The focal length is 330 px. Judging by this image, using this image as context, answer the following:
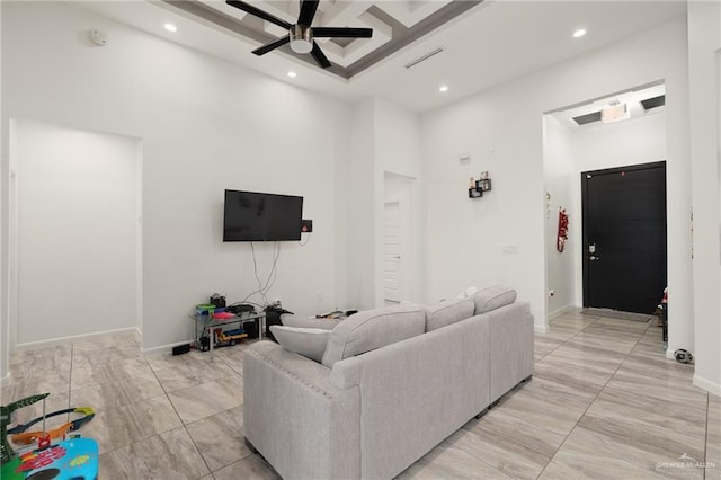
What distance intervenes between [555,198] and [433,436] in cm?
492

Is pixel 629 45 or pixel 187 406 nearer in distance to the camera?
pixel 187 406

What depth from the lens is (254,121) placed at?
448 centimetres

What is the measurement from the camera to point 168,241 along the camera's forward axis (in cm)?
375

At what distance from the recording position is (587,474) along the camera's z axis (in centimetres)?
176

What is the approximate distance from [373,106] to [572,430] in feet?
15.7

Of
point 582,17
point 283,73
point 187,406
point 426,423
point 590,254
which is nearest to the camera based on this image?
point 426,423

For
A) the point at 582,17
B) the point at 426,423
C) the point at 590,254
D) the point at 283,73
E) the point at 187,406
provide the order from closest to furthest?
the point at 426,423 → the point at 187,406 → the point at 582,17 → the point at 283,73 → the point at 590,254

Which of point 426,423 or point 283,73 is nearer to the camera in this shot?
point 426,423

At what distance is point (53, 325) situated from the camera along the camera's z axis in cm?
390

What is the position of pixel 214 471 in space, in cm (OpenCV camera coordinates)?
(-81, 128, 180)

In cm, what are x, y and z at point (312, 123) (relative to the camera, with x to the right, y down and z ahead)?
(-76, -184, 516)

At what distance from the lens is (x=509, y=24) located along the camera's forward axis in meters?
3.53

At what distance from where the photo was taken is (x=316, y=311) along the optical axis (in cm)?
515

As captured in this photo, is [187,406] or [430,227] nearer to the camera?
[187,406]

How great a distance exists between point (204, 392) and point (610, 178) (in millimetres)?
6705

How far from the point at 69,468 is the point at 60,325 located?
3.75m

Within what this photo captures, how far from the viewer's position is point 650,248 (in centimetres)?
517

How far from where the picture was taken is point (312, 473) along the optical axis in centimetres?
143

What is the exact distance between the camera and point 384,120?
5434 millimetres

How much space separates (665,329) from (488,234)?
2309 millimetres

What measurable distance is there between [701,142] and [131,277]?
6.46 meters

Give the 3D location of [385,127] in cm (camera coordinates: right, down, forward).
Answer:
(42, -187, 544)
